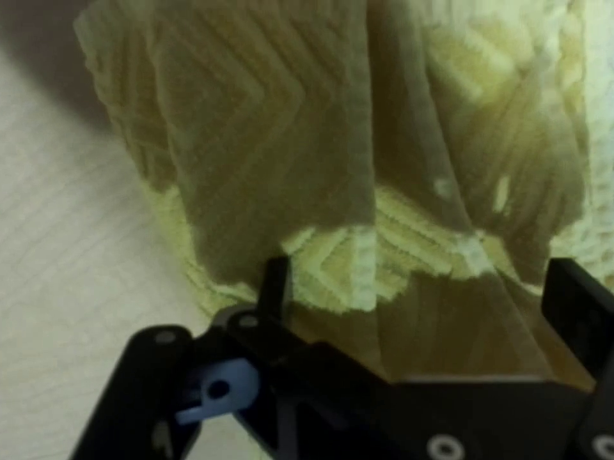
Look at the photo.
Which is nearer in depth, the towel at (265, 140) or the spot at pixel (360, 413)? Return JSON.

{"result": "spot at pixel (360, 413)"}

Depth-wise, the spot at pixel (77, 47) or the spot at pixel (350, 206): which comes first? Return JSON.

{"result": "spot at pixel (350, 206)"}

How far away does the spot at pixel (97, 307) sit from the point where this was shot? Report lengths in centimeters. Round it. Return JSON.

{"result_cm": 23}

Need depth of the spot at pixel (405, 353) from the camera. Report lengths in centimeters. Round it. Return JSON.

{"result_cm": 17}

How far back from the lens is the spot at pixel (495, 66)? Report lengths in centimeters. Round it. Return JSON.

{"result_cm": 13}

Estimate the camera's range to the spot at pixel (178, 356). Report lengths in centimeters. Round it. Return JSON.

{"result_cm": 10}

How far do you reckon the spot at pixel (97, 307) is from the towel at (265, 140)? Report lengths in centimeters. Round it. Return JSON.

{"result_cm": 14}

